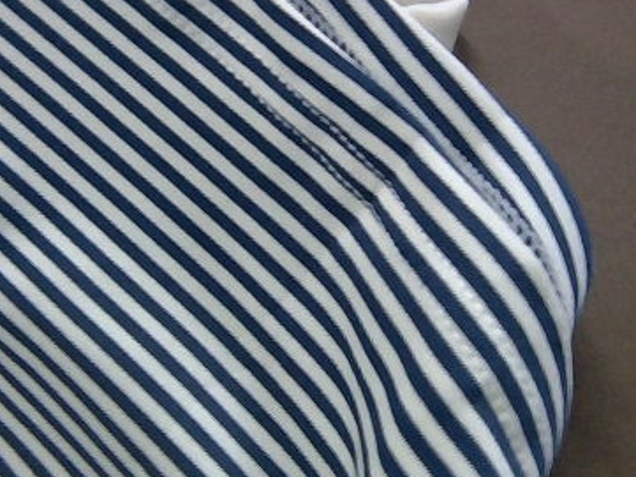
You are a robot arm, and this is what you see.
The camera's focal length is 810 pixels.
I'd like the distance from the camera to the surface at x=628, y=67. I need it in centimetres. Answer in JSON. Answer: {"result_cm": 19.2}
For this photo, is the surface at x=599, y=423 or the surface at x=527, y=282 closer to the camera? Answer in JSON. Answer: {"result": "surface at x=527, y=282"}
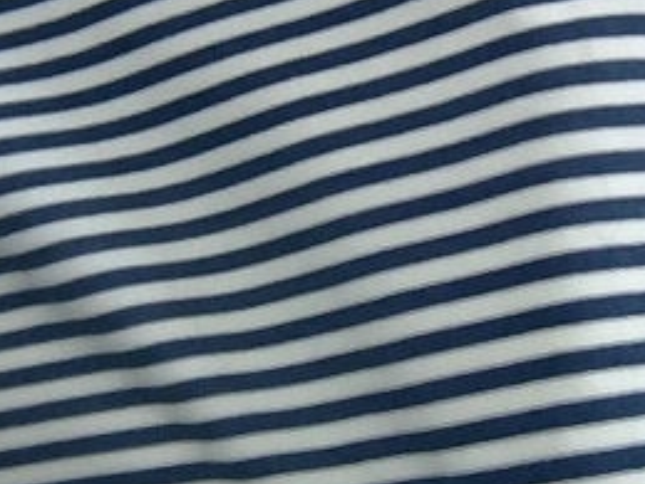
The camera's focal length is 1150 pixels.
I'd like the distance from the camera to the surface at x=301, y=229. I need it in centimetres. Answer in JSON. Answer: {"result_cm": 18.7}
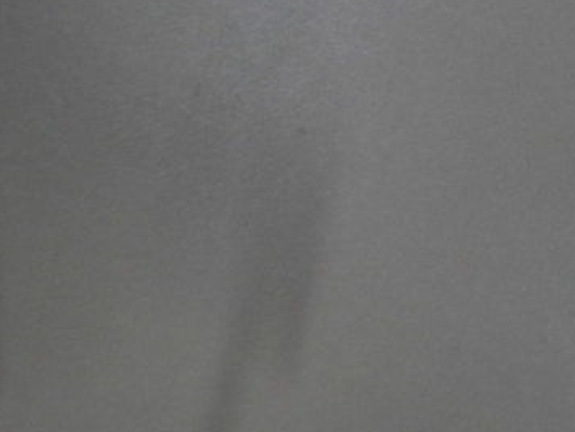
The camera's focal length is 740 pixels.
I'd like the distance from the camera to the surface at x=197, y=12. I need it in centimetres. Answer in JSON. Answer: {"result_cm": 21.9}
